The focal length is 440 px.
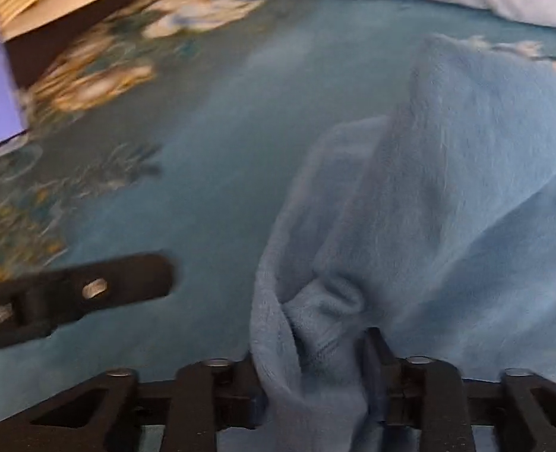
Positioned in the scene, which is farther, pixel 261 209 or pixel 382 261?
pixel 261 209

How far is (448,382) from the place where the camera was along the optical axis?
0.08m

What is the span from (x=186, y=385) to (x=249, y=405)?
14mm

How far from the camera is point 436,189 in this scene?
0.13m

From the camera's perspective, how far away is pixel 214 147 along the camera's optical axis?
0.34 m

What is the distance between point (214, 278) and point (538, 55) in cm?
36.8

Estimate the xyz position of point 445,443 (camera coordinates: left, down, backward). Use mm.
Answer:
(-26, 35, -61)

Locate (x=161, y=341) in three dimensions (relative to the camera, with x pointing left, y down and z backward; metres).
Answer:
(0.065, 0.063, -0.235)

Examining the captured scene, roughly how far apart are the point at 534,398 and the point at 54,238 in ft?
1.06

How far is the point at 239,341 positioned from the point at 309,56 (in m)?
0.29

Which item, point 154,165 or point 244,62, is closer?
point 154,165

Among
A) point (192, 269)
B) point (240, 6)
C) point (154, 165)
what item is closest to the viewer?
point (192, 269)

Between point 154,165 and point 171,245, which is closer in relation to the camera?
point 171,245

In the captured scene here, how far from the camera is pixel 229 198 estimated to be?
298 millimetres

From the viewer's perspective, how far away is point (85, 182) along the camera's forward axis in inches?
13.61

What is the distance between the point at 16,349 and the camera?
9.68 inches

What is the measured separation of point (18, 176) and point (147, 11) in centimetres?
35.7

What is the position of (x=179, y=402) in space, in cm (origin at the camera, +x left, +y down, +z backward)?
(1.9, 3.3, -7.9)

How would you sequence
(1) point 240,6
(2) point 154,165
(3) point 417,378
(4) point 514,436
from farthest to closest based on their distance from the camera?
(1) point 240,6, (2) point 154,165, (3) point 417,378, (4) point 514,436

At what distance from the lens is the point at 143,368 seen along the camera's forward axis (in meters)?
0.23

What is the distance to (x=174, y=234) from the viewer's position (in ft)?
0.94

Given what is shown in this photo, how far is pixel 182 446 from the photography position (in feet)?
0.21

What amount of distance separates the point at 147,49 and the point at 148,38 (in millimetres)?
36
